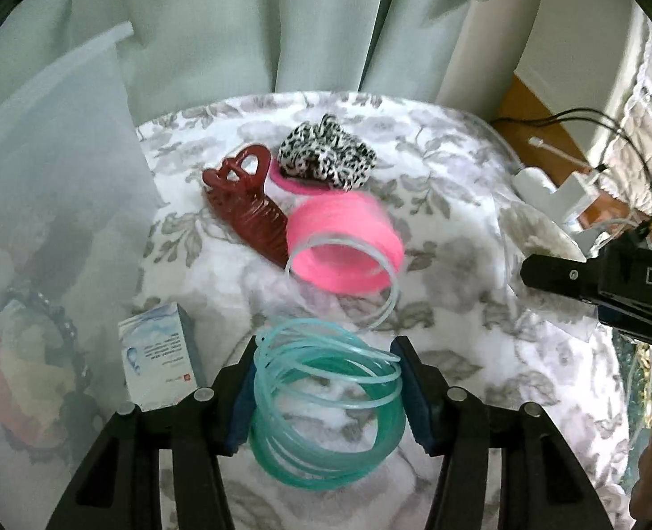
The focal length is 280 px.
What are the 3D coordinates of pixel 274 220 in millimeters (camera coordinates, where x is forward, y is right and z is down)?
(189, -36, -31)

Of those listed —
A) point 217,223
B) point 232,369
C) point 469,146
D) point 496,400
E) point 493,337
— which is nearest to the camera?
point 232,369

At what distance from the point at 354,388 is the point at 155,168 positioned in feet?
0.917

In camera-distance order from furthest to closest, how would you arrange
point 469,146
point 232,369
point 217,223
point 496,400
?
point 469,146 → point 217,223 → point 496,400 → point 232,369

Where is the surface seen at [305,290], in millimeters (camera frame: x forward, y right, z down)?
(180, -14, 16)

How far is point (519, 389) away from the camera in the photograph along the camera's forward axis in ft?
0.479

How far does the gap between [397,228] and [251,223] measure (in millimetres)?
111

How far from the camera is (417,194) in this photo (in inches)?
9.20

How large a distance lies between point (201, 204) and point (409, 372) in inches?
8.06

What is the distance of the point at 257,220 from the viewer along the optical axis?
0.604 feet

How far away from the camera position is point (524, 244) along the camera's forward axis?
0.134 meters

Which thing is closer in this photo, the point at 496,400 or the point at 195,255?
the point at 496,400

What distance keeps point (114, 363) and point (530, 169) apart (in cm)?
42.5

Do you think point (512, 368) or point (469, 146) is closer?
point (512, 368)

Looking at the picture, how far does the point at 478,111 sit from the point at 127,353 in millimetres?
516

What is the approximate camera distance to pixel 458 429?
0.059 metres

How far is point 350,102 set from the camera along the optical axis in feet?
1.022

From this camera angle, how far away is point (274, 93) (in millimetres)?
294

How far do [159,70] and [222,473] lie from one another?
0.392 meters

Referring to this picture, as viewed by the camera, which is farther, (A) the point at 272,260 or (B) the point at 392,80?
(B) the point at 392,80

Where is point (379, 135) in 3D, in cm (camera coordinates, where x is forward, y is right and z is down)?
(27.9, 6.0, -14.5)

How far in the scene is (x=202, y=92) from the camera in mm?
270

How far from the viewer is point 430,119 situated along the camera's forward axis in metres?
0.317
